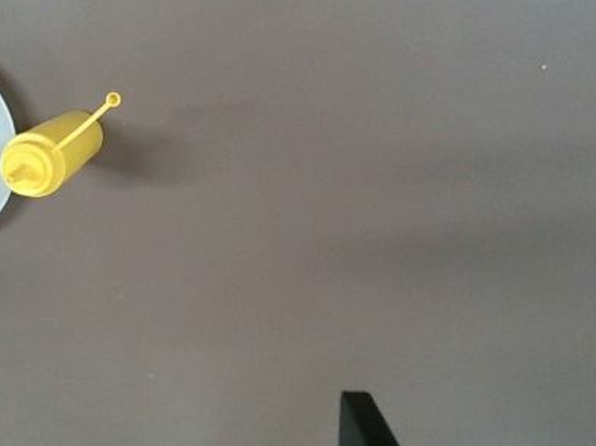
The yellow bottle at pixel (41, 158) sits 410 millimeters from the camera.
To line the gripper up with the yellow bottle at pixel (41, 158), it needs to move 106 millimeters left.
